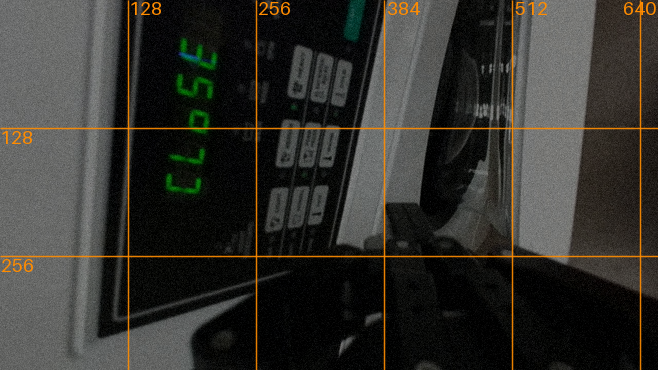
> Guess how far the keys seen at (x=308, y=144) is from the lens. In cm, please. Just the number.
19.6
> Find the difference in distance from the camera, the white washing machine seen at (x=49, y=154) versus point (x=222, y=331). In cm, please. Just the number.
2.8
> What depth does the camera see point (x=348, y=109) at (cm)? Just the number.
21.2
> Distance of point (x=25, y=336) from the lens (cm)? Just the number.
12.6
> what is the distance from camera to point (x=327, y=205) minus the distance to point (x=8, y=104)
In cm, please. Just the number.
11.8
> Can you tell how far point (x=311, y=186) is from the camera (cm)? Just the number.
20.8
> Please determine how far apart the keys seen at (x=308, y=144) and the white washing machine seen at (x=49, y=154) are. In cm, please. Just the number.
11.0
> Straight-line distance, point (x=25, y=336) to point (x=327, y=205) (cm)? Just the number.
14.5
